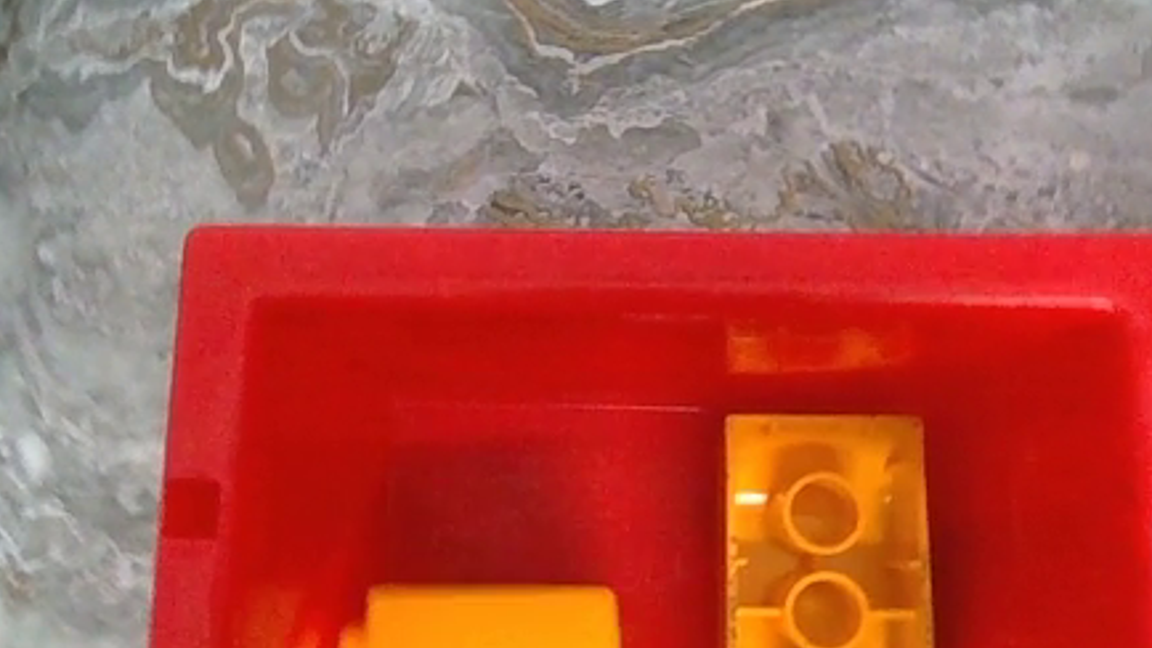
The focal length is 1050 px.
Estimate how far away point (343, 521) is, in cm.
16.7
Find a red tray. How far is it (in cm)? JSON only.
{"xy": [410, 407], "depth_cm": 19.9}
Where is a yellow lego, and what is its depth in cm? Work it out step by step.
Pixel: (829, 577)
Edge pixels: (728, 622), (930, 620)
Span in pixels = √((930 - 728)² + (622 - 620)²) = 202 px
True span ≈ 3.1 cm
Distance = focal length · true span / span in pixels = 1050 · 3.1 / 202 = 16.1 cm
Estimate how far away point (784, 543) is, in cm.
16.8
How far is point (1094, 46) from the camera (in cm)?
20.0
